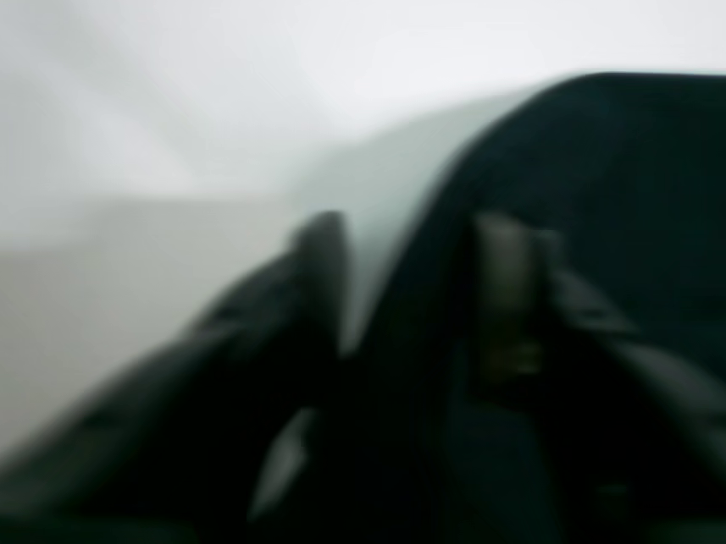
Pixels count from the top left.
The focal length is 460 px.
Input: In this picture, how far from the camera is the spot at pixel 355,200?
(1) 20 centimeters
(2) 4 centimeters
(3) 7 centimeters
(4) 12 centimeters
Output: (4) 12 centimeters
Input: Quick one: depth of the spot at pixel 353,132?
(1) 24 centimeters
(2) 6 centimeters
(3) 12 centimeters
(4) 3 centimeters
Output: (3) 12 centimeters
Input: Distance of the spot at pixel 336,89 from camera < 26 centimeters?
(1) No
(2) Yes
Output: (2) Yes
